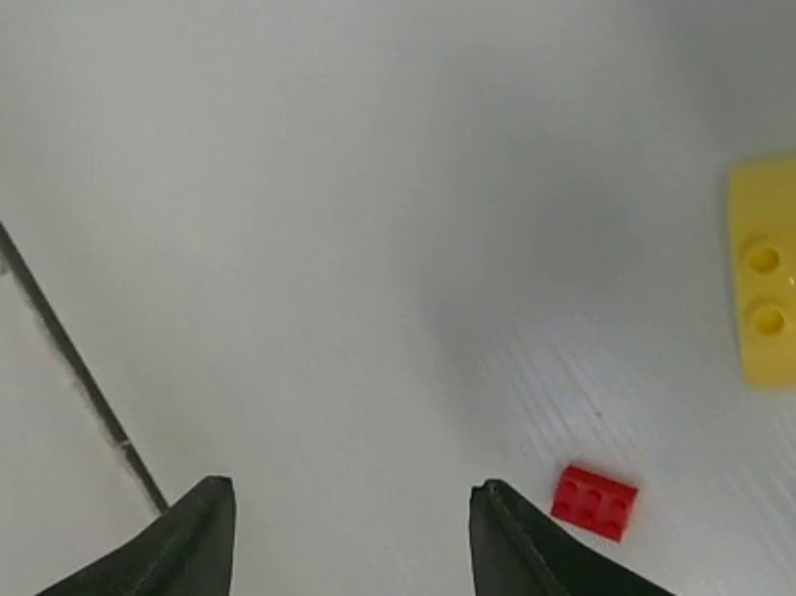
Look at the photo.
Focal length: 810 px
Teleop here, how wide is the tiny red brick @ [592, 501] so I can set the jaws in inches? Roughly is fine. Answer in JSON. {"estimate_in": 1}
